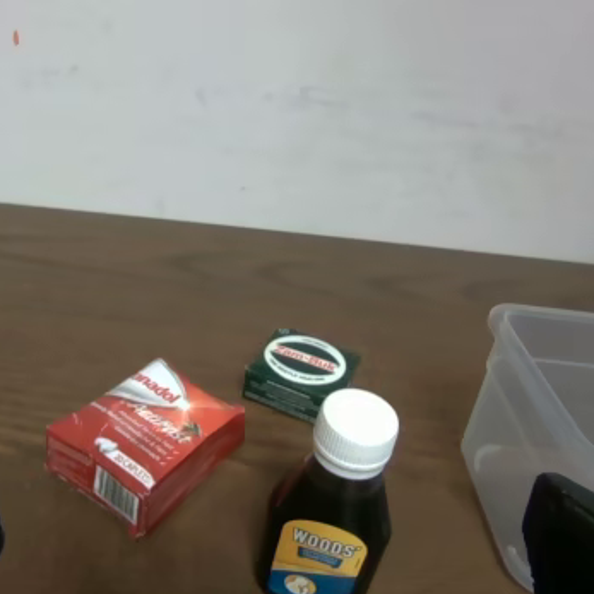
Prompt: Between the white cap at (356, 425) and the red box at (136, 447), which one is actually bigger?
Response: red box

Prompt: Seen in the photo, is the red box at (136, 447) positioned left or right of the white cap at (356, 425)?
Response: left

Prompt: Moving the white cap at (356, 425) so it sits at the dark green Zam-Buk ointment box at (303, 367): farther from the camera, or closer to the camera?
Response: farther

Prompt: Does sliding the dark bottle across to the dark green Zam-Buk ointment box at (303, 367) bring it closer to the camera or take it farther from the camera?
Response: farther

